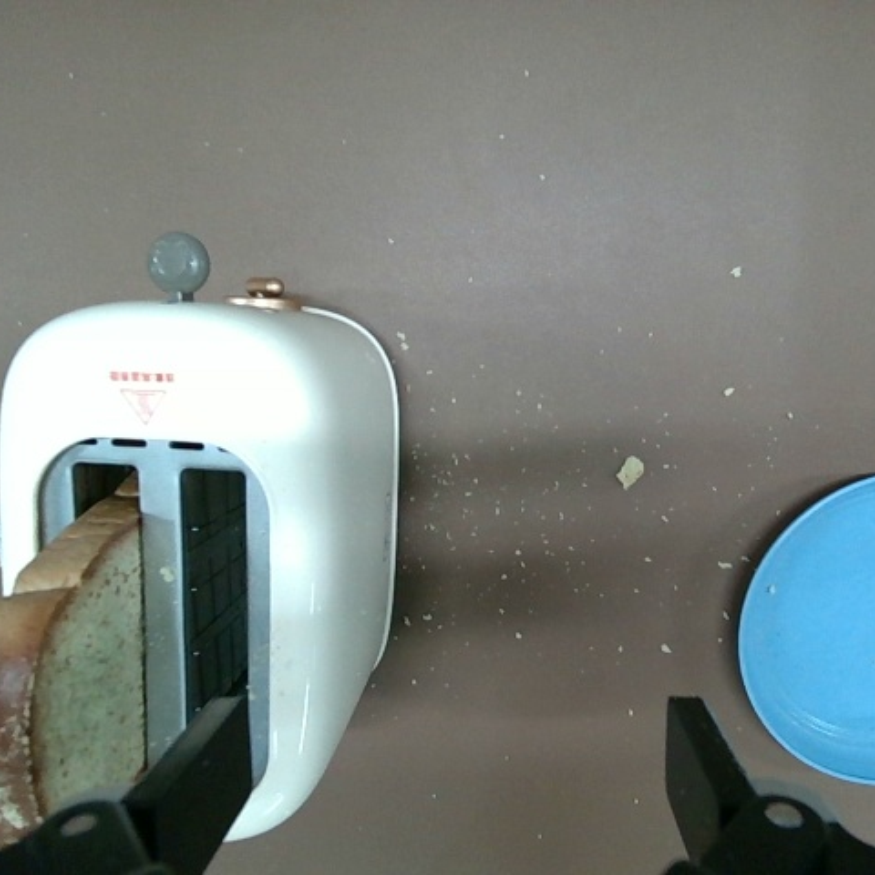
If the image is split into two equal columns numbered 0 and 1 from the left, which holds the toaster, column 0 or column 1?
Column 0.
Drag the toaster horizontally toward the nearest side edge of the frame. Which of its sides is at the back, right or left?
Right.
